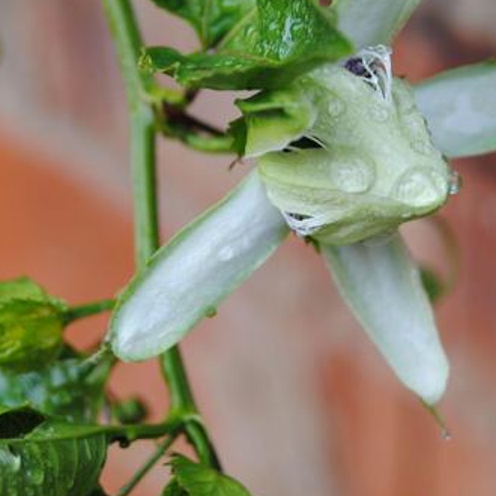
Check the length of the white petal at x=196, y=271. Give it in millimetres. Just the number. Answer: 28
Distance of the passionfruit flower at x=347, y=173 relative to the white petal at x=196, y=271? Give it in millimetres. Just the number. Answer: 27
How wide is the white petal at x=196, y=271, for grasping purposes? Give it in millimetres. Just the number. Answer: 10
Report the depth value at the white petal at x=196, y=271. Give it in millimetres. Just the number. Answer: 305
